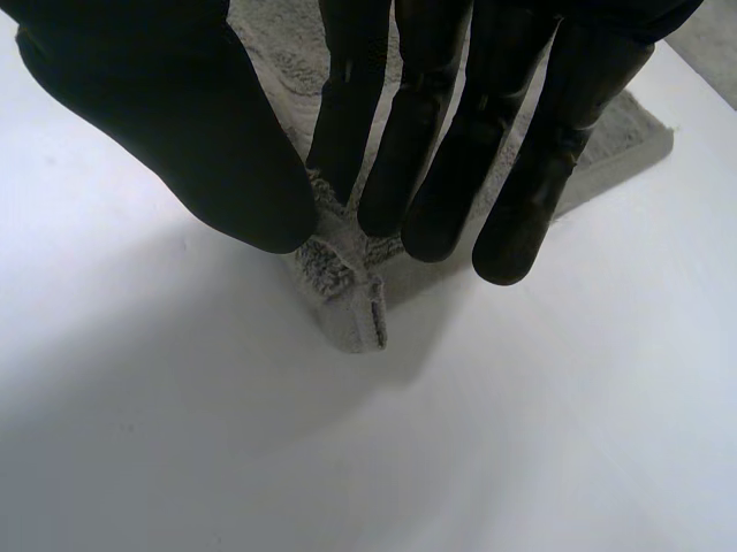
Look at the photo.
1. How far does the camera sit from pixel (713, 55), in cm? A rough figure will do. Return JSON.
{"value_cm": 53}
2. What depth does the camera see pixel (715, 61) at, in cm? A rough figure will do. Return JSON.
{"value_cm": 53}
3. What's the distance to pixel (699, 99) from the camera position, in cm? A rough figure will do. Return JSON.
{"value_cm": 50}
